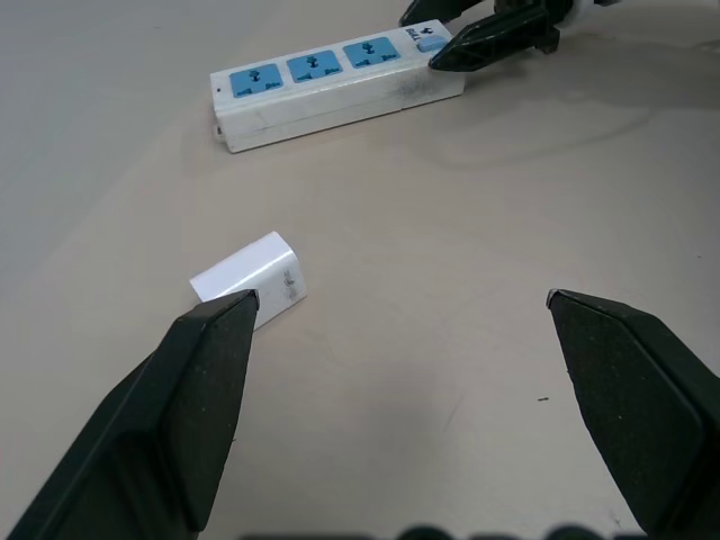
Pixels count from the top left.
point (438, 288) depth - 0.21 metres
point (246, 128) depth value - 0.28 metres
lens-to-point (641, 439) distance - 0.07 metres
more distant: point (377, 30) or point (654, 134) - Point (377, 30)
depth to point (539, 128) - 0.28 metres
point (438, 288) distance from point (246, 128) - 0.16 metres
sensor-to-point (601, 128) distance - 0.27 metres
